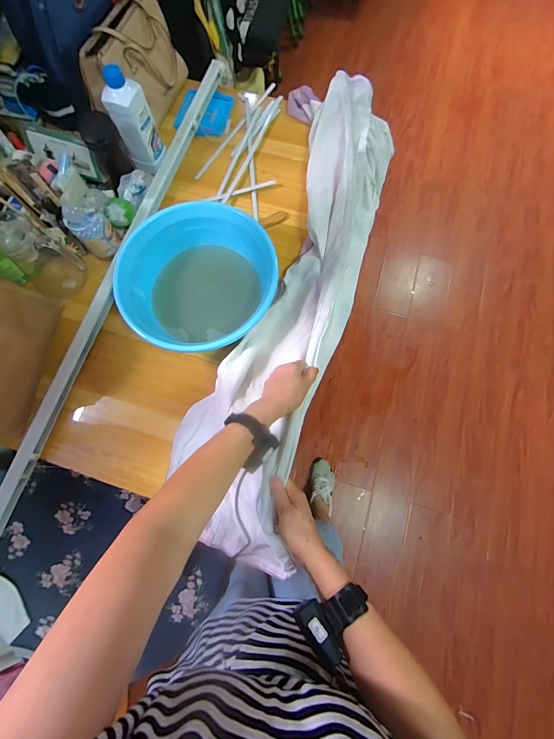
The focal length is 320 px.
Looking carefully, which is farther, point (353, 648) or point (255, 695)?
point (353, 648)

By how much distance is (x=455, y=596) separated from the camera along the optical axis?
1238 mm

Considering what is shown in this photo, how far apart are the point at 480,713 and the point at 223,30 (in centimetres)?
259.1

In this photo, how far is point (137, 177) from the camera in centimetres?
82.0

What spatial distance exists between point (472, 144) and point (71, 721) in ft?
7.937

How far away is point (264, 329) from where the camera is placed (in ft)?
2.409

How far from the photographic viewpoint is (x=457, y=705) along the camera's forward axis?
115.2 cm

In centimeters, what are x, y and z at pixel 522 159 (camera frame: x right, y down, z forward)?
(130.8, -111.8, 171.7)

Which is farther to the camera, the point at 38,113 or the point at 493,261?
the point at 493,261

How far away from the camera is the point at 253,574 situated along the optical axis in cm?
73.2

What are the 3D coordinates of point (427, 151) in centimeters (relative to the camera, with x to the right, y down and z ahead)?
(82.1, -118.9, 175.8)

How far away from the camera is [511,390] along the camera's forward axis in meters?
1.428

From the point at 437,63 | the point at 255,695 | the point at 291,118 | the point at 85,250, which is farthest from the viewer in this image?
the point at 437,63

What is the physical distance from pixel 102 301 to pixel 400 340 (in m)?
1.236

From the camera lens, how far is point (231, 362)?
67.6 centimetres

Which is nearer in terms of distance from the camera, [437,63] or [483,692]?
[483,692]

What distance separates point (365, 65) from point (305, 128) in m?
1.567

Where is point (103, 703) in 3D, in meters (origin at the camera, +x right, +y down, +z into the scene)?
(-0.123, 0.236, 0.229)

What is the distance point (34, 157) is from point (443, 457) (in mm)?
1694

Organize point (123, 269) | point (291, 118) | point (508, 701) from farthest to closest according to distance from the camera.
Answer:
1. point (508, 701)
2. point (291, 118)
3. point (123, 269)

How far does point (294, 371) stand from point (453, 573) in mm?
1251

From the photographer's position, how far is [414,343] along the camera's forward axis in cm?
151.1

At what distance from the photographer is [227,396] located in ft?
2.149
